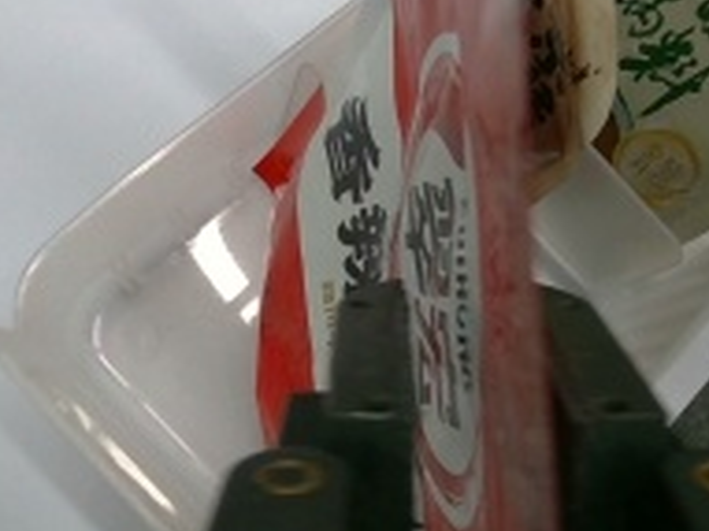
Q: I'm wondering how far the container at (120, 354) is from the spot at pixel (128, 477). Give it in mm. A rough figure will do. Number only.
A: 41
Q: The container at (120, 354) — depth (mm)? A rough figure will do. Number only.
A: 277
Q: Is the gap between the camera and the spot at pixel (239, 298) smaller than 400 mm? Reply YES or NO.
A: YES.
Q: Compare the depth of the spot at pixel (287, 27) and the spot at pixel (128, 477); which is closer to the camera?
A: spot at pixel (128, 477)
